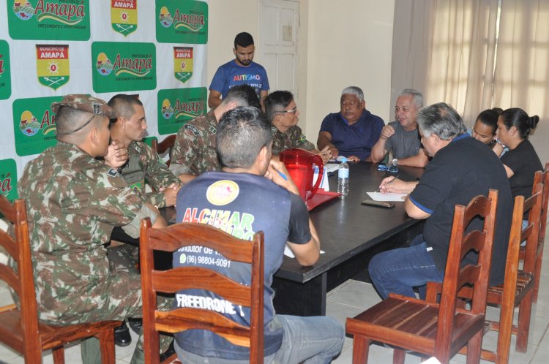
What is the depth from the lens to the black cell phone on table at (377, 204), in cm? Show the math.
Edges: (362, 201), (394, 206)
Actual size across the view ≈ 14.8 cm
Size in the image = √((394 − 362)² + (206 − 201)²) = 32 px
Focal length ≈ 620 px
Depth = focal length × actual size / size in the image = 620 × 14.8 / 32 = 286.8 cm
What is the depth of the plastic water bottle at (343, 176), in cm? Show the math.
Edges: (344, 157), (342, 196)
Actual size across the view ≈ 19.8 cm
Size in the image = √((344 − 342)² + (196 − 157)²) = 39 px
Depth = focal length × actual size / size in the image = 620 × 19.8 / 39 = 314.8 cm
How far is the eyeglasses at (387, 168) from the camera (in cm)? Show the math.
Edges: (377, 166), (398, 170)
Actual size across the view ≈ 13.0 cm
Size in the image = √((398 − 377)² + (170 − 166)²) = 21 px
Depth = focal length × actual size / size in the image = 620 × 13.0 / 21 = 383.8 cm
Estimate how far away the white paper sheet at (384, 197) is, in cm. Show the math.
Edges: (366, 193), (406, 195)
Actual size across the view ≈ 19.5 cm
Size in the image = √((406 − 366)² + (195 − 193)²) = 40 px
Depth = focal length × actual size / size in the image = 620 × 19.5 / 40 = 302.2 cm
